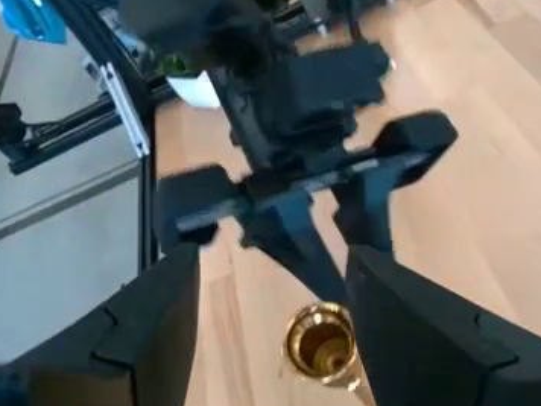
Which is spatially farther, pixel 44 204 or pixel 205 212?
pixel 44 204

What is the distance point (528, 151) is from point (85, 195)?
2.022 meters

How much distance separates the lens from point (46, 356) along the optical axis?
0.060 metres

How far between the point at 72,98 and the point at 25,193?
2.245ft

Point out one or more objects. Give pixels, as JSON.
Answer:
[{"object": "gold holders", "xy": [322, 342]}]

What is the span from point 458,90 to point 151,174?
42.1cm

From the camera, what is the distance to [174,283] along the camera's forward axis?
0.270 feet

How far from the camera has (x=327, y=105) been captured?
0.819ft

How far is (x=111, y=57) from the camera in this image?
2.379ft

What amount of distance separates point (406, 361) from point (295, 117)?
18.7 cm

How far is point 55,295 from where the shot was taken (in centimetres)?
187.7

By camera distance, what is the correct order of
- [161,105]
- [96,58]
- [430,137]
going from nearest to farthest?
[430,137]
[96,58]
[161,105]

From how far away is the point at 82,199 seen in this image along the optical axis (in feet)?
7.203

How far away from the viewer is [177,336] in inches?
3.18

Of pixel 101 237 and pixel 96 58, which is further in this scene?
pixel 101 237

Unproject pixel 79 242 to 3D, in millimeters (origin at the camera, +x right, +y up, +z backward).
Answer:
(-800, -164, -2015)

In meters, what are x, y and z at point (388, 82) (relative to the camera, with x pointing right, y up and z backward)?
(0.148, 0.153, -0.632)

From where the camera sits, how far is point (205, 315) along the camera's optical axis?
531mm
